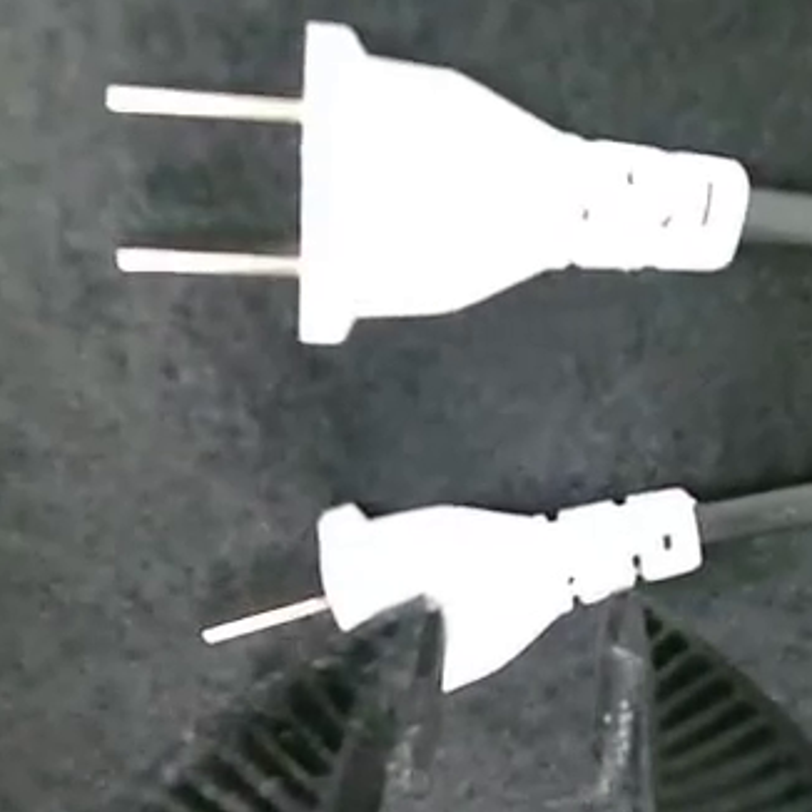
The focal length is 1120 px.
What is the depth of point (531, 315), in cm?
10.4
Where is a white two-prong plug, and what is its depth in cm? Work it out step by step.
Pixel: (439, 195)
Opposite edges: (371, 317), (456, 72)
Apparent span = sqrt((456 - 371)**2 + (317 - 72)**2) = 259 px
Physical span ~ 2.1 cm
Depth = focal length * physical span / apparent span = 1120 * 2.1 / 259 = 9.1 cm
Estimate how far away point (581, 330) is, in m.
0.11
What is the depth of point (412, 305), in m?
0.10
